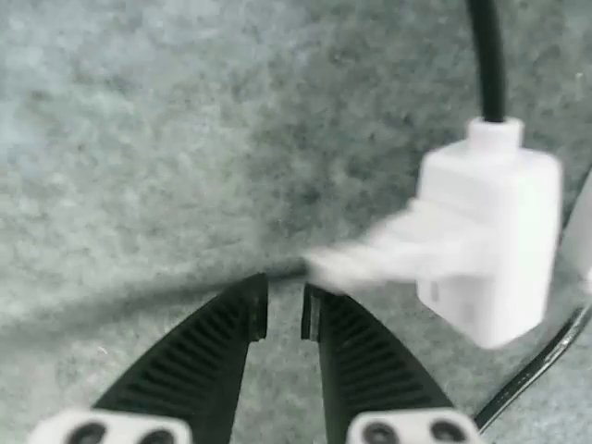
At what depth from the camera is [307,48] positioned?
0.354 feet

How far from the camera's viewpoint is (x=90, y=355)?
15.4 cm

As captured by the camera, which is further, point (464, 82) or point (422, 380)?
point (464, 82)

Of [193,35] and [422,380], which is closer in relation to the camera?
[422,380]

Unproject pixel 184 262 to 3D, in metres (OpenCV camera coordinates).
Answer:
(-0.039, 0.013, 0.136)

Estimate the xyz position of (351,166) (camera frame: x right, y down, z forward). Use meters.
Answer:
(0.014, -0.016, 0.121)

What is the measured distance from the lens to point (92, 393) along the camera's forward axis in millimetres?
162

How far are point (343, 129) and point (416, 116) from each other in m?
0.020

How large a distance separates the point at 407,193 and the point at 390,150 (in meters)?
0.014

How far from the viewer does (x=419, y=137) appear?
0.382 feet

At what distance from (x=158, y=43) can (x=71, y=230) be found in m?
0.065

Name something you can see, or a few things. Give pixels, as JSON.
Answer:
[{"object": "blurred white plug", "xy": [379, 258]}, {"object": "thin black cable", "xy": [185, 288]}]

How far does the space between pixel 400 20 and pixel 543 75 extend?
0.040 metres

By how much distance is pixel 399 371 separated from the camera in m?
0.089

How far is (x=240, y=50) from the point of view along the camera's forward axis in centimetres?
10.9

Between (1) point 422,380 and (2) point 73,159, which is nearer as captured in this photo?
(1) point 422,380

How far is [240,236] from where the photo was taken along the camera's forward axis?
13.1 cm

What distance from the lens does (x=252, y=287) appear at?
0.371 ft
